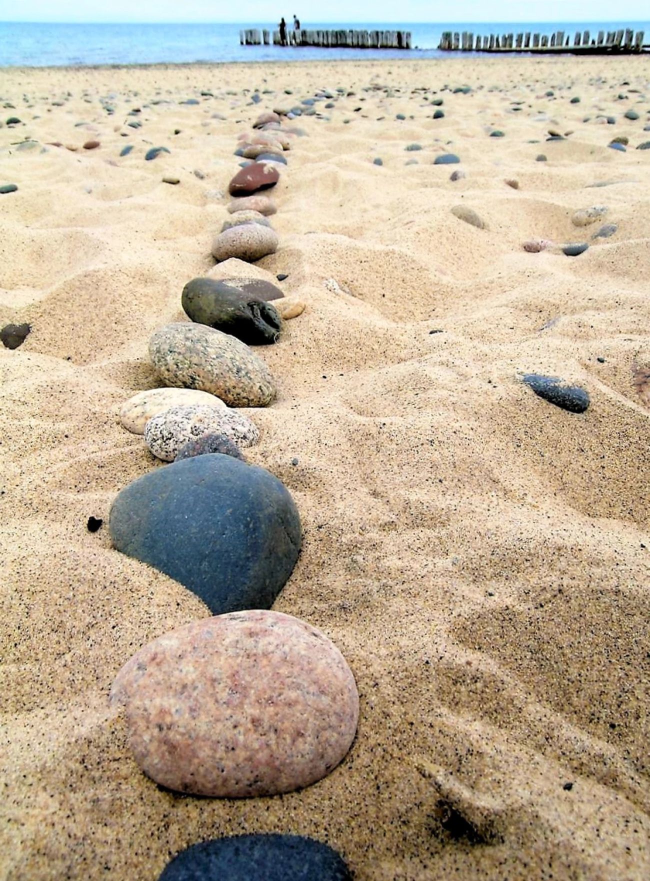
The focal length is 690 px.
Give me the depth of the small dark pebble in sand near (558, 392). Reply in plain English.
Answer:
In camera coordinates, the small dark pebble in sand near (558, 392) has a depth of 24.7 inches.
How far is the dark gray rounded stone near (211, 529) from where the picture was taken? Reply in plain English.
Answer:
Along the camera's viewing axis, the dark gray rounded stone near (211, 529) is 19.1 inches out.
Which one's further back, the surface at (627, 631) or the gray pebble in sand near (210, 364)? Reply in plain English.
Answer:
For the surface at (627, 631) versus the gray pebble in sand near (210, 364), the deeper object is the gray pebble in sand near (210, 364).
